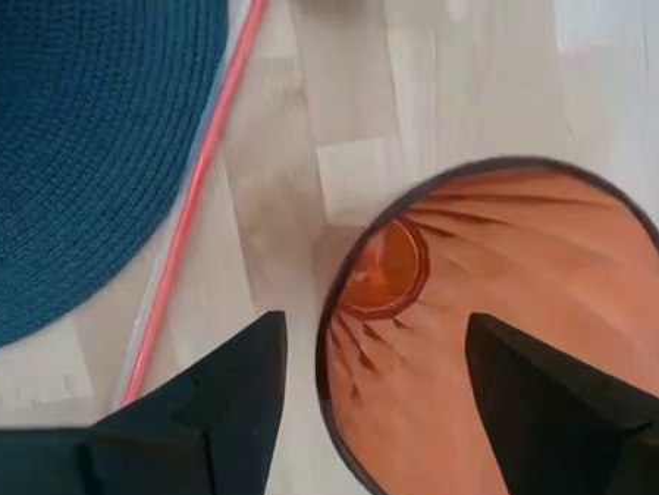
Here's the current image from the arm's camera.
### How far apart are the jaw tips and the thin red straw-like stick? Round it.
About 7 in.

